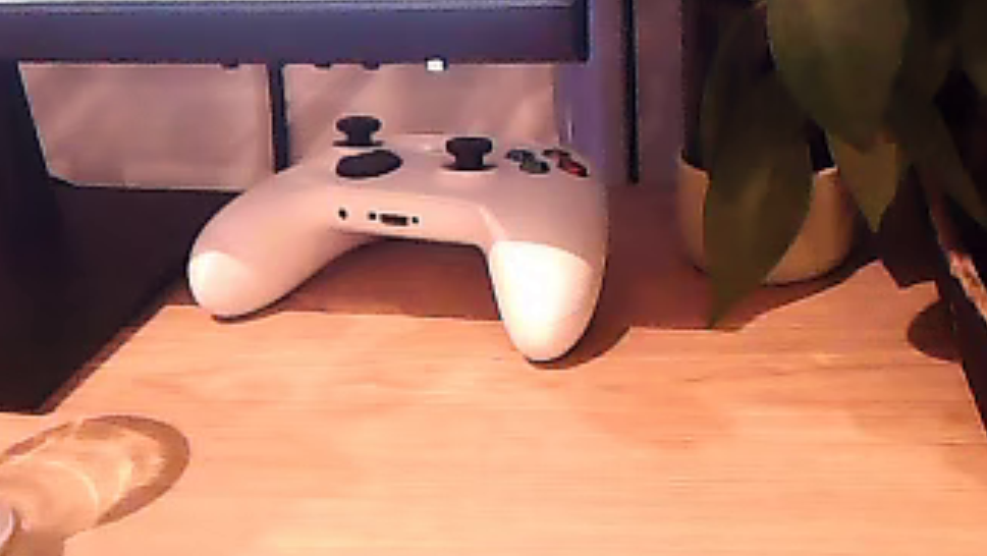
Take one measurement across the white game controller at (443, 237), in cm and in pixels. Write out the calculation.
True span ≈ 14.7 cm
Endpoints: (228, 208), (604, 259)
Span in pixels = √((604 - 228)² + (259 - 208)²) = 379 px
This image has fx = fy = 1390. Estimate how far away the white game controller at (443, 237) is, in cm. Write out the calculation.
Distance = focal length · true span / span in pixels = 1390 · 14.7 / 379 = 53.9 cm
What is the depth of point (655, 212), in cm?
59.0
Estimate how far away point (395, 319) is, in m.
0.510
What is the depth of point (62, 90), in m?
0.611
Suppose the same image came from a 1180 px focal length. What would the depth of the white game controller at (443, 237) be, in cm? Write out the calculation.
Distance = focal length · true span / span in pixels = 1180 · 14.7 / 379 = 45.8 cm
